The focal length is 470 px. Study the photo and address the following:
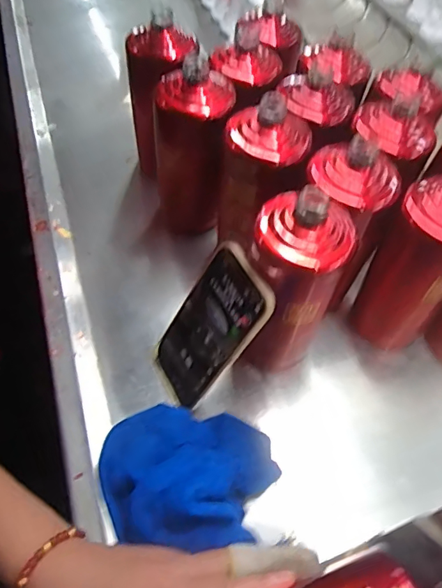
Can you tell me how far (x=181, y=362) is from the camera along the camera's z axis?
17.39 inches

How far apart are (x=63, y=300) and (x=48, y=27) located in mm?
1089

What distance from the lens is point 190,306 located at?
0.426 meters

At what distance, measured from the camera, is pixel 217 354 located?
39.8cm

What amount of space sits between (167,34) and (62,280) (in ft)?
0.963

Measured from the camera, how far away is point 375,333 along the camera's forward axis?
498 mm

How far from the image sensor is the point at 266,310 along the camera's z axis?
36.0 cm

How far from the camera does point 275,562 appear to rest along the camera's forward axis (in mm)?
301

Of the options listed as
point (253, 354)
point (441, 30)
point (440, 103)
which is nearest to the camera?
point (253, 354)

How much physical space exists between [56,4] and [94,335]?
109.9 centimetres

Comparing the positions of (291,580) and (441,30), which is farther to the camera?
(441,30)

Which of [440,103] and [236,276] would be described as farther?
[440,103]

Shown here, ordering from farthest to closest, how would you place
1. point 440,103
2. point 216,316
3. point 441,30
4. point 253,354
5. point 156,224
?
1. point 441,30
2. point 156,224
3. point 440,103
4. point 253,354
5. point 216,316

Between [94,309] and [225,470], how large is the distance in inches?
8.99

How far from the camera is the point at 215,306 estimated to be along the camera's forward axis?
400 mm

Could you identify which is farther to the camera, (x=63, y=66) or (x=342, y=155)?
(x=63, y=66)

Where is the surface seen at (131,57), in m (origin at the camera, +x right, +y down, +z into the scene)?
(-0.102, -0.269, 0.528)

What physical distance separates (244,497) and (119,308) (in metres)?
0.236

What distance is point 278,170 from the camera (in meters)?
0.430

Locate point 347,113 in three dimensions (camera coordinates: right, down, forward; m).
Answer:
(0.129, -0.183, 0.472)

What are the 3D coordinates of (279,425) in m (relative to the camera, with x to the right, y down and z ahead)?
(0.077, 0.174, 0.614)

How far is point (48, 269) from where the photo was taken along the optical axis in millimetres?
518

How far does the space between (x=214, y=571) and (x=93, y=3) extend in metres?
1.280
